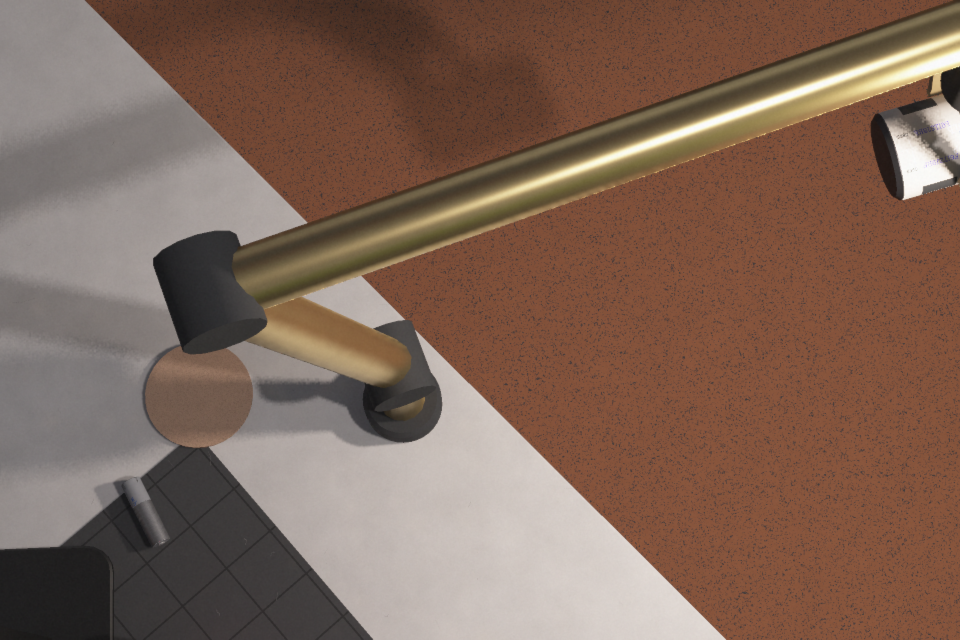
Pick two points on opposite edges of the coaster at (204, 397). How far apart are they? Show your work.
Real size ≈ 10.0 cm
Opposite edges: (145, 395), (252, 399)
Size in pixels = sqrt((252 - 145)^2 + (399 - 395)^2) = 107 px
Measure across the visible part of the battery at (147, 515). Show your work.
Real size ≈ 6.8 cm
Opposite edges: (129, 479), (162, 544)
Size in pixels = sqrt((162 - 129)^2 + (544 - 479)^2) = 73 px
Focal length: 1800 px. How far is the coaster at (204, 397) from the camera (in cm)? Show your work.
Depth = focal length * real size / size in pixels = 1800 * 10.0 / 107 = 168.2 cm
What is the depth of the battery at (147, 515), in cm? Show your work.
Depth = focal length * real size / size in pixels = 1800 * 6.8 / 73 = 167.7 cm
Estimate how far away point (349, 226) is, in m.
1.115
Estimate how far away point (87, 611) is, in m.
1.634
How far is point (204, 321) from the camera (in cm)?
109.0
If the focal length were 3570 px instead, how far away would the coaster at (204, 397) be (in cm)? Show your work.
Depth = focal length * real size / size in pixels = 3570 * 10.0 / 107 = 333.6 cm
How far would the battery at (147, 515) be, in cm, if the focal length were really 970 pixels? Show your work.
Depth = focal length * real size / size in pixels = 970 * 6.8 / 73 = 90.4 cm
